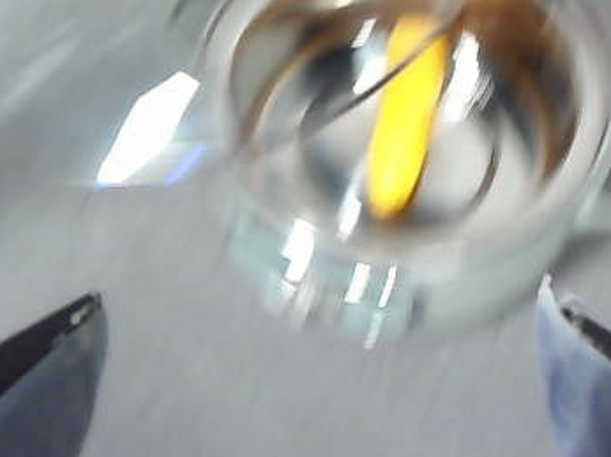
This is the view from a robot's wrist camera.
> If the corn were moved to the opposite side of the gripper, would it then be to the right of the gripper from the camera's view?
No.
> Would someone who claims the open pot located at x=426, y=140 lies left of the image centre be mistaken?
Yes.
